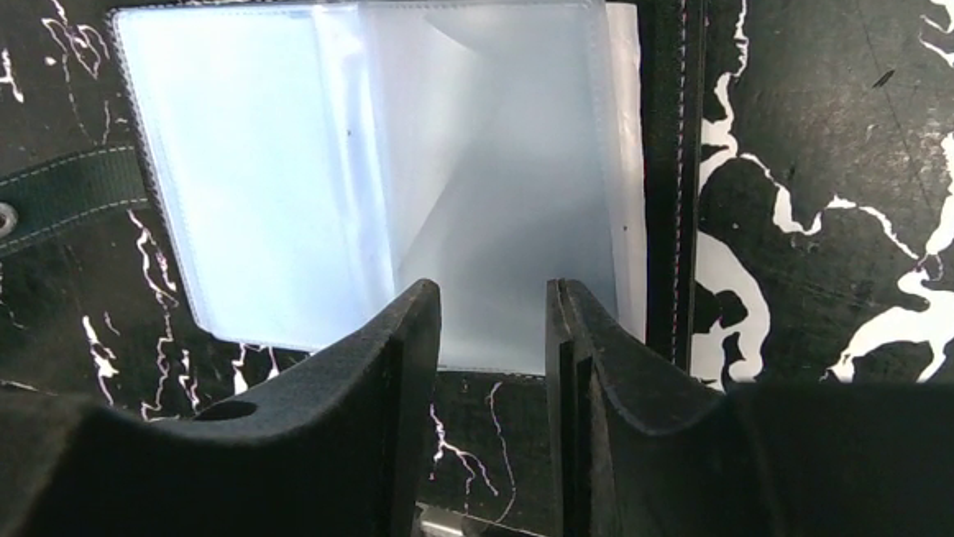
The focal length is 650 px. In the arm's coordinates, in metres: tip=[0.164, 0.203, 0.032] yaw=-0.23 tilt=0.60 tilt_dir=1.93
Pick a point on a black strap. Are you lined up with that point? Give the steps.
Black strap: pixel (92, 183)
Spot straight below the gripper: (507, 271)
Error right in the image ~ -0.140 m
Error up in the image ~ 0.004 m
Image right, in the arm's axes = (cos(yaw), sin(yaw)) = (cos(-0.23), sin(-0.23)) = (0.974, -0.228)
Image up, in the arm's axes = (-sin(yaw), cos(yaw)) = (0.228, 0.974)
Move = error right * image right + error up * image up = -0.140 * (0.974, -0.228) + 0.004 * (0.228, 0.974) = (-0.135, 0.036) m
New position = tip + move = (0.164, 0.203) + (-0.135, 0.036) = (0.029, 0.239) m
Length of the move = sqrt((-0.135)**2 + 0.036**2) = 0.140 m
Lined up (within 0.02 m)? 0.140 >= 0.02, so no
